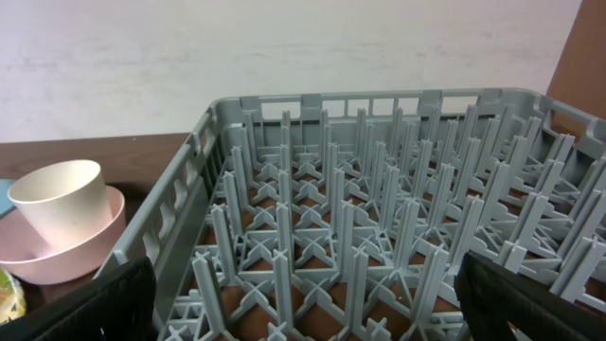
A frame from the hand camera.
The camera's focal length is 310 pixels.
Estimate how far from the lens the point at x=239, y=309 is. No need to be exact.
Depth: 0.25 metres.

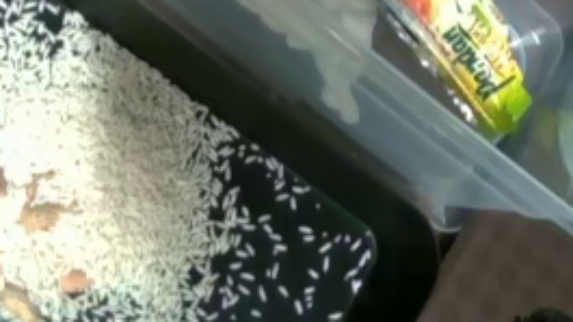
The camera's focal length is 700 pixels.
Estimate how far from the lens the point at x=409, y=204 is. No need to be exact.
Depth: 0.36 metres.

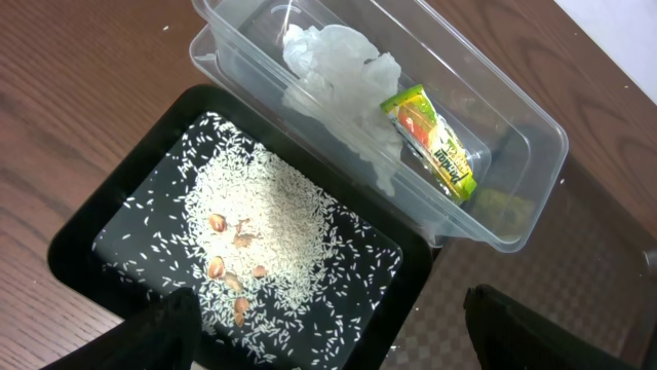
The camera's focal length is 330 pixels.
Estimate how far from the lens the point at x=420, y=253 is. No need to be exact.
Depth: 0.34 metres.

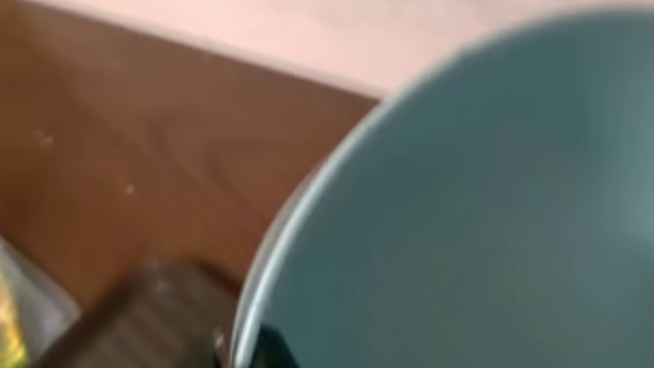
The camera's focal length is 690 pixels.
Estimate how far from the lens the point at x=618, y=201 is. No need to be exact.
Depth: 0.15 metres.

